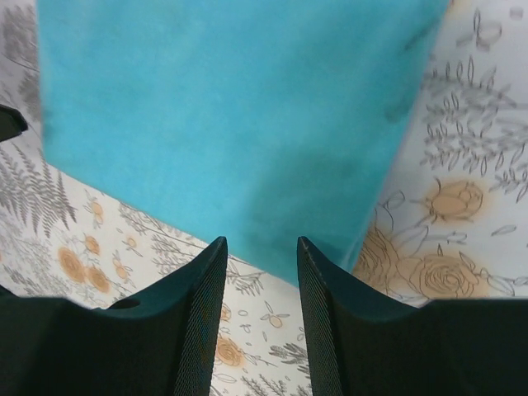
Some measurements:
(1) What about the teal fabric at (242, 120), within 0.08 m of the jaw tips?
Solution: yes
